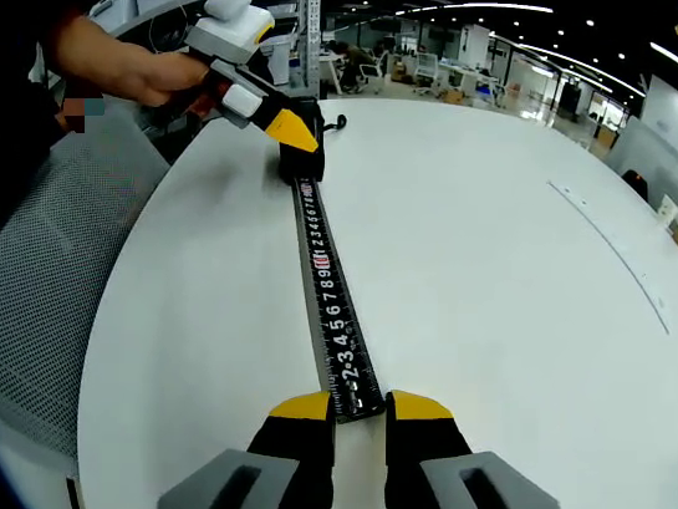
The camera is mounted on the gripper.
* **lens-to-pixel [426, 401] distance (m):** 0.088
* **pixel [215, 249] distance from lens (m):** 0.199
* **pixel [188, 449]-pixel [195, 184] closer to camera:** pixel [188, 449]
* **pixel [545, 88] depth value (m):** 3.072
